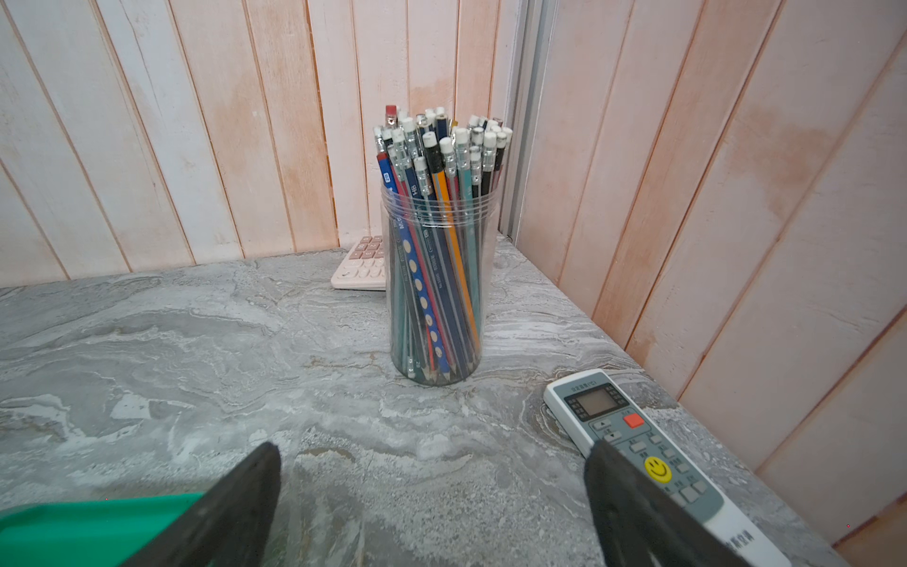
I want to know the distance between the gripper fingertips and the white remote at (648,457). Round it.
The distance separating the white remote at (648,457) from the fingertips is 0.18 metres.

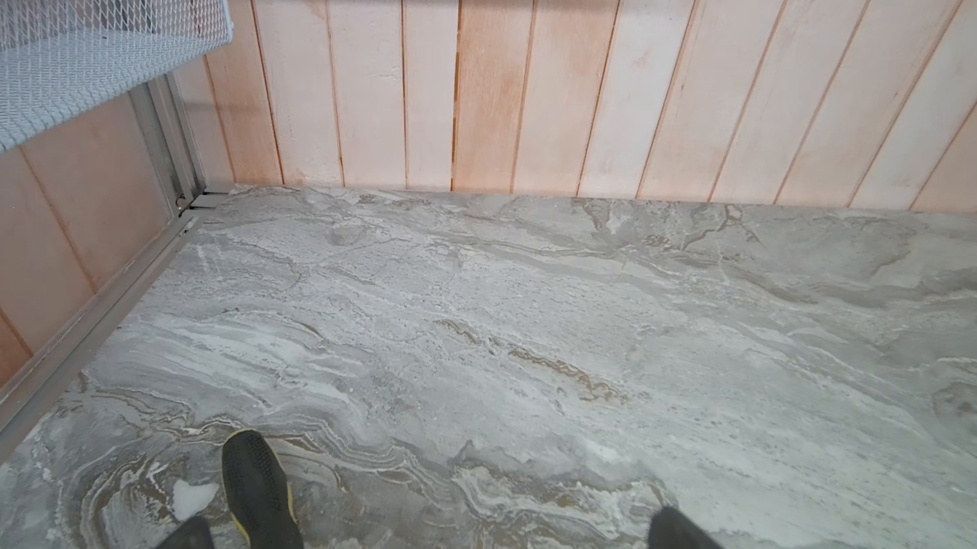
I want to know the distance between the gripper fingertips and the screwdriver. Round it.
The distance separating the screwdriver from the fingertips is 0.12 metres.

